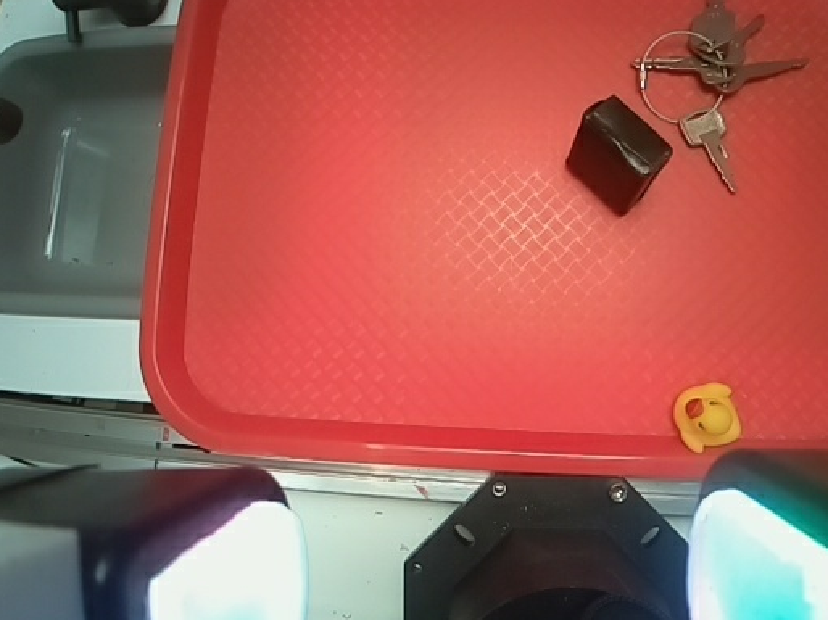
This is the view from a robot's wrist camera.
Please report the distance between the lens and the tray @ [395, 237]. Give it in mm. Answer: 308 millimetres
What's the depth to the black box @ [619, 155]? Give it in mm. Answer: 258 millimetres
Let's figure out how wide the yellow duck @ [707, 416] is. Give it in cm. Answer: 3 centimetres
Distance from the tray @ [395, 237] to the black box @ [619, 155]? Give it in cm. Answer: 13 centimetres
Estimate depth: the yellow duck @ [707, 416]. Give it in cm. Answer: 29 centimetres
